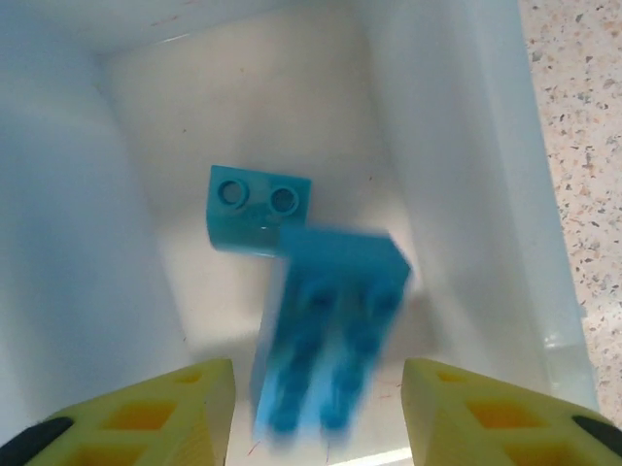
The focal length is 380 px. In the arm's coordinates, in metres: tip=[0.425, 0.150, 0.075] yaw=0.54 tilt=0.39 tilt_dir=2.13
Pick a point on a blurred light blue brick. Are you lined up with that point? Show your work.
Blurred light blue brick: pixel (330, 331)
Spot straight below the gripper: (318, 359)
Offset right in the image ≈ 0.004 m
Offset up in the image ≈ 0.008 m
Image right, in the arm's axes = (cos(yaw), sin(yaw)) = (cos(0.54), sin(0.54)) = (0.858, 0.514)
Image up, in the arm's axes = (-sin(yaw), cos(yaw)) = (-0.514, 0.858)
Move = offset right × image right + offset up × image up = 0.004 × (0.858, 0.514) + 0.008 × (-0.514, 0.858) = (-0.001, 0.009) m
Goal = tip + move = (0.425, 0.150) + (-0.001, 0.009) = (0.424, 0.159) m
Distance to move = √((-0.001)² + 0.009²) = 0.009 m
Lined up (within 0.02 m)? 0.009 < 0.02, so yes
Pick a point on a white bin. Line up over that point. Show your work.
White bin: pixel (466, 146)
Spot straight below the gripper: (318, 359)
Offset right in the image ≈ 0.058 m
Offset up in the image ≈ 0.066 m
Image right, in the arm's axes = (cos(yaw), sin(yaw)) = (cos(0.54), sin(0.54)) = (0.858, 0.514)
Image up, in the arm's axes = (-sin(yaw), cos(yaw)) = (-0.514, 0.858)
Move = offset right × image right + offset up × image up = 0.058 × (0.858, 0.514) + 0.066 × (-0.514, 0.858) = (0.016, 0.086) m
Goal = tip + move = (0.425, 0.150) + (0.016, 0.086) = (0.441, 0.236) m
Distance to move = √(0.016² + 0.086²) = 0.087 m
Lined up before moving (within 0.02 m)? 0.087 ≥ 0.02, so no
